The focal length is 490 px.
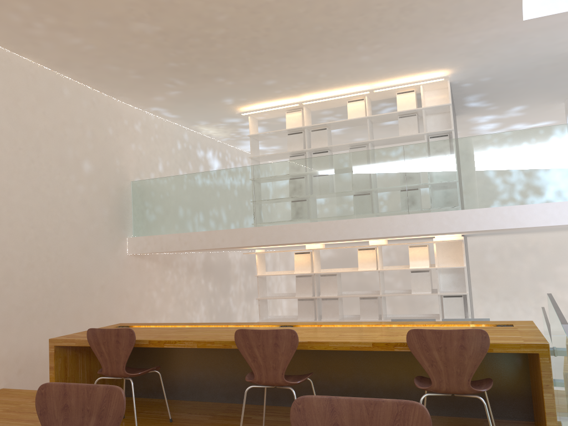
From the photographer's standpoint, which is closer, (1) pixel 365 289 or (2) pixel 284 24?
(2) pixel 284 24

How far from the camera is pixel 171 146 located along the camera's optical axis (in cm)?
768

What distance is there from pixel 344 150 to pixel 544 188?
2.86m

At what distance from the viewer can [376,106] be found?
754 centimetres

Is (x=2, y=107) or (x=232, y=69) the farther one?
(x=232, y=69)

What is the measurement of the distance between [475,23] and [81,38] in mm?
3971

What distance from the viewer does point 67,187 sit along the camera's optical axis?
565 centimetres

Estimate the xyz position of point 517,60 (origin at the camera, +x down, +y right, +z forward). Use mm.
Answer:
(-1857, 2842, 5978)

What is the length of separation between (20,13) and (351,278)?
26.6ft

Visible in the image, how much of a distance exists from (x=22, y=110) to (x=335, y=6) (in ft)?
11.1

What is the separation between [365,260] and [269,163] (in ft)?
6.24

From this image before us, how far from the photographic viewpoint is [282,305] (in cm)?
1136

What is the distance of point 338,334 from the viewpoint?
2.99 m

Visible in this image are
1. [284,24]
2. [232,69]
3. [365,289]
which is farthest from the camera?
[365,289]

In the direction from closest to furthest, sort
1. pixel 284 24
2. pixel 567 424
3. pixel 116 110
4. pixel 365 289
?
pixel 567 424
pixel 284 24
pixel 116 110
pixel 365 289

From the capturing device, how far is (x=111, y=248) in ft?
20.5

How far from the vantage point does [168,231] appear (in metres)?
6.43

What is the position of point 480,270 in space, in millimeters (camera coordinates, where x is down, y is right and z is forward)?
(1152, 3935, 9870)

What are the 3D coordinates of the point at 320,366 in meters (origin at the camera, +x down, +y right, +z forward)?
(1.10, 0.26, 3.52)

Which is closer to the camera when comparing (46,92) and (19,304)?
(19,304)

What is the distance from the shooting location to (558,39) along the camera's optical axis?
5.42 metres

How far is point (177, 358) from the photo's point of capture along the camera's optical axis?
3.95m

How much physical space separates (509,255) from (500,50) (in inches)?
207
